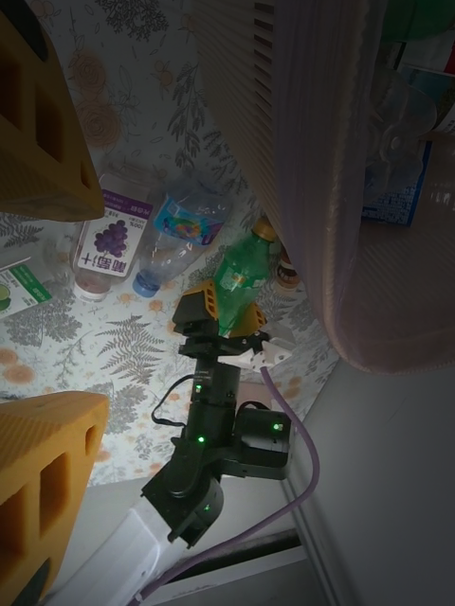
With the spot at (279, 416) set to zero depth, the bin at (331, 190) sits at -306 millimetres.
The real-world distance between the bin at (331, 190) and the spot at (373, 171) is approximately 86 millimetres.
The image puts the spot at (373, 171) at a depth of 177 millimetres.
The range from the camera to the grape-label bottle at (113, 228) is 378 millimetres.
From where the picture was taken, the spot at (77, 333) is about 507 millimetres away.
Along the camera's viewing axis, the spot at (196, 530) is 380 millimetres out.
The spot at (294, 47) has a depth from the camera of 107 millimetres.
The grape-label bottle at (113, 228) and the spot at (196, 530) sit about 321 millimetres from each other.
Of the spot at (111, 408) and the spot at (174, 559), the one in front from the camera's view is the spot at (174, 559).
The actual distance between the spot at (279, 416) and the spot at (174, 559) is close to 178 millimetres.
